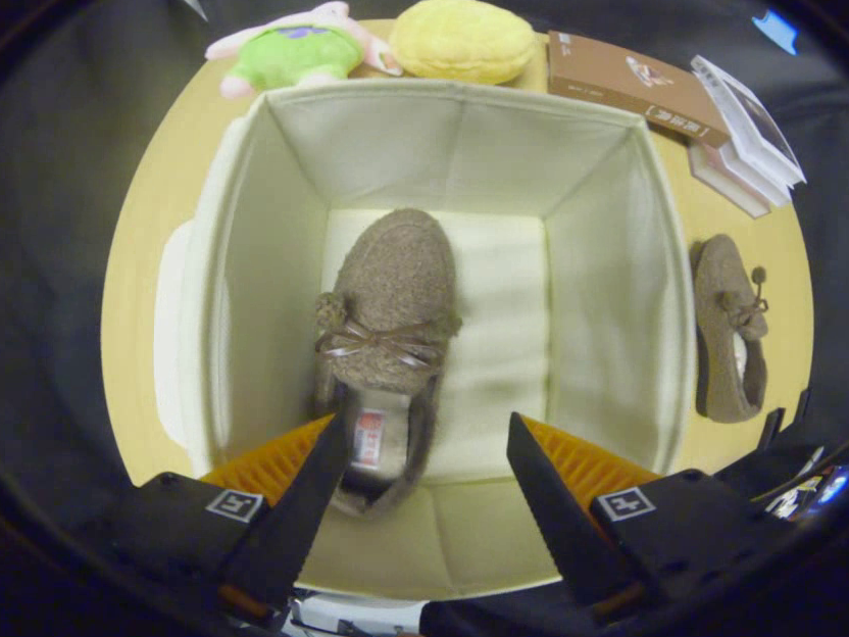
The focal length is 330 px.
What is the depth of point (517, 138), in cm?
16.2
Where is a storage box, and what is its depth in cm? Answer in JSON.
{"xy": [532, 168], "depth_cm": 19.5}
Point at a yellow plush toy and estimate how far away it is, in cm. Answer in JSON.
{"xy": [436, 48], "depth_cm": 24.1}
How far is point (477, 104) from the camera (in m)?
0.134
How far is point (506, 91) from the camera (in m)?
0.123
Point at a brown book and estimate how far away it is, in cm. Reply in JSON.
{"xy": [599, 74], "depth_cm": 29.4}
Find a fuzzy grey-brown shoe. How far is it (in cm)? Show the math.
Location: (386, 313)
Edges: (317, 361), (441, 364)
Apparent size = √((441 - 317)² + (364 - 361)²) = 124 px
Real size ≈ 7.5 cm
Depth = focal length · real size / apparent size = 330 · 7.5 / 124 = 20.0 cm
